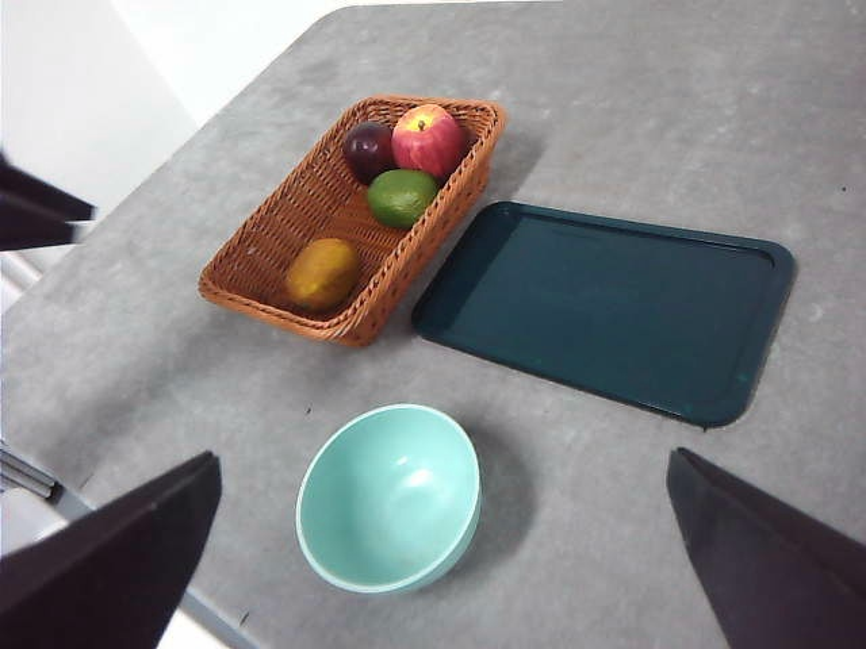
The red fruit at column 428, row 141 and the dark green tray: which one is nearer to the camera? the dark green tray
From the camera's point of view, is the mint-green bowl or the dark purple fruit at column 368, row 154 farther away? the dark purple fruit
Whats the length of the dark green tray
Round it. 27cm
